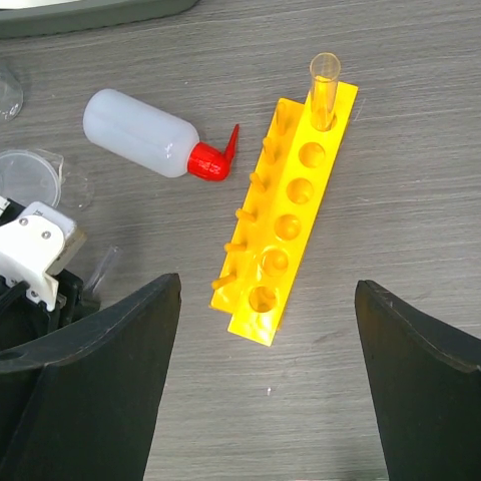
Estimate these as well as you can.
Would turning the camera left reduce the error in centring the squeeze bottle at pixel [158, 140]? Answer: yes
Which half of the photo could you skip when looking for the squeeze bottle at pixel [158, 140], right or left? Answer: right
